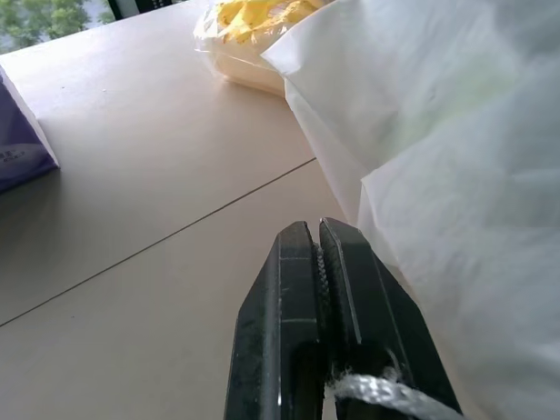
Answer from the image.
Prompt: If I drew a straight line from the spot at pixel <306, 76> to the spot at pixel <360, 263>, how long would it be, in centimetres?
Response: 12.4

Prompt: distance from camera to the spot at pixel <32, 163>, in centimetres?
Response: 22.7

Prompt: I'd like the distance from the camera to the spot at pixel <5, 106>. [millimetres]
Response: 205

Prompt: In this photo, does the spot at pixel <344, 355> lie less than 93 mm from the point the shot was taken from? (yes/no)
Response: yes

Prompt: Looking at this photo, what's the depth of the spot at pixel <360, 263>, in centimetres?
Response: 7.0

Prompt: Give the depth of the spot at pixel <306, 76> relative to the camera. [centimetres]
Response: 17.0

